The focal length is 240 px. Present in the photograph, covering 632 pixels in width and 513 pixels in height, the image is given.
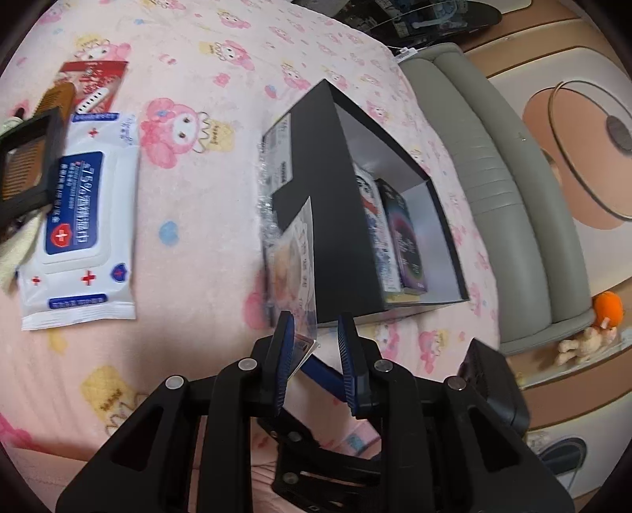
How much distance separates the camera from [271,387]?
7.3 centimetres

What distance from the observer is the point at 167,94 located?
193mm

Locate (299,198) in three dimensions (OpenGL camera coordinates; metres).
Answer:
(-0.013, 0.050, -0.200)

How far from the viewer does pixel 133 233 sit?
0.142 m

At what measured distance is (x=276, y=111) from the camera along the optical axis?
1.031ft

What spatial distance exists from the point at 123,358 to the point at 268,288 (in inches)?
5.25

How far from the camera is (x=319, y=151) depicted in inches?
7.53

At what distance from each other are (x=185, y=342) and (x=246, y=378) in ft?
0.352

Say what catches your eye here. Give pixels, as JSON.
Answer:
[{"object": "red packet", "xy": [95, 79]}, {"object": "dark box", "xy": [407, 241]}, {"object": "black DAPHNE box", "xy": [316, 221]}, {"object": "comb", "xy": [59, 99]}, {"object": "yellow illustrated card", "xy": [292, 257]}]

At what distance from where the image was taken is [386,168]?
15.80 inches

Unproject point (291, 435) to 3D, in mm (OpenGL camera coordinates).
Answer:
(-12, -93, -102)

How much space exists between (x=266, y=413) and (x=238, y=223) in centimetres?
17.7

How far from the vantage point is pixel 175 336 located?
14.8cm

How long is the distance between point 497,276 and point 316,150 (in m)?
0.845

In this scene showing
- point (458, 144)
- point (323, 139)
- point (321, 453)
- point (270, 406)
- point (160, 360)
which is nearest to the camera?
point (270, 406)

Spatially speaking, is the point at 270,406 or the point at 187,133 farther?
the point at 187,133

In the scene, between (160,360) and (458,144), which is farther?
(458,144)

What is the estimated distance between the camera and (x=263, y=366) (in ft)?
0.263
